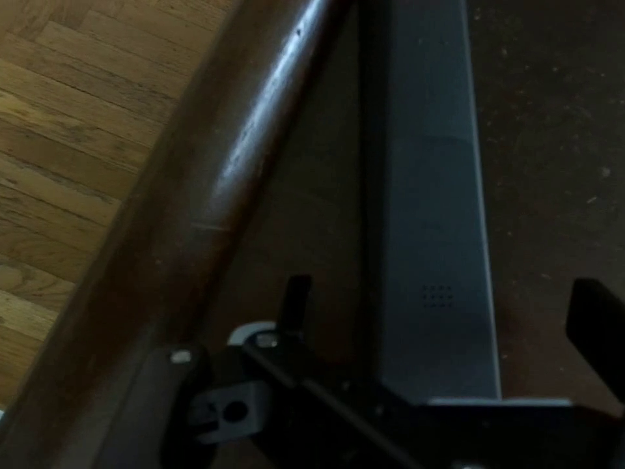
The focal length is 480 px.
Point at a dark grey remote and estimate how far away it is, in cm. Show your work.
Location: (435, 215)
Edge pixels: (362, 205), (483, 195)
Apparent size = sqrt((483 - 362)^2 + (205 - 195)^2) = 121 px
Real size ≈ 4.4 cm
Depth = focal length * real size / apparent size = 480 * 4.4 / 121 = 17.5 cm
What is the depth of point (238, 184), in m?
0.173
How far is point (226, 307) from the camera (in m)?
0.177
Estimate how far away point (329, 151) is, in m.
0.192
